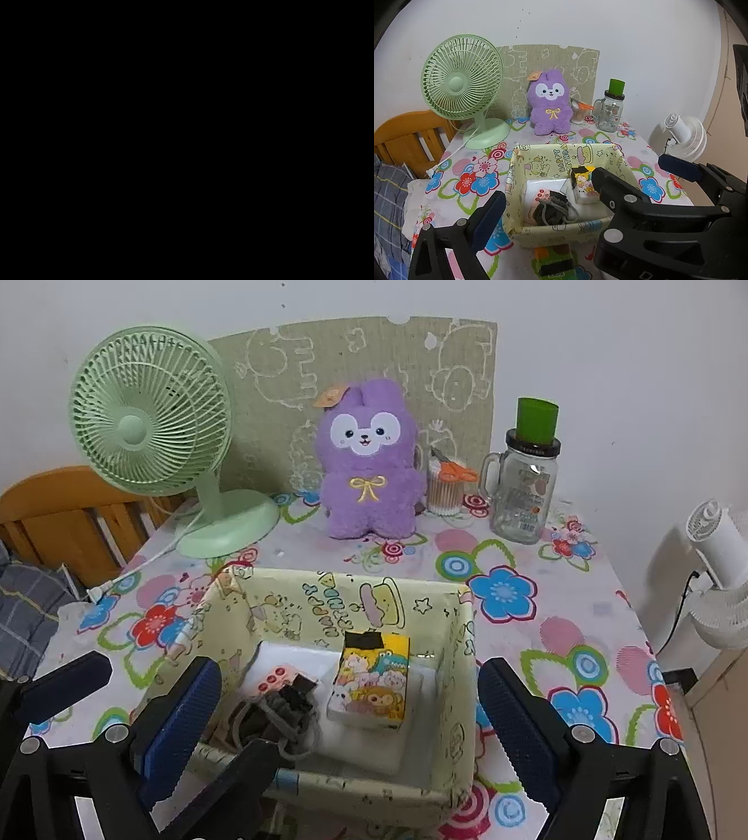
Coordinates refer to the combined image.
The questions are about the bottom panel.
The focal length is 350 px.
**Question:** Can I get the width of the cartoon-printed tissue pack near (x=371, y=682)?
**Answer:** about 5 centimetres

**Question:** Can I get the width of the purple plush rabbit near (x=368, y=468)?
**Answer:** about 13 centimetres

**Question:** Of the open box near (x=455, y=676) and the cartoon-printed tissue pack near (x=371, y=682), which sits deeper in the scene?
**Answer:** the cartoon-printed tissue pack

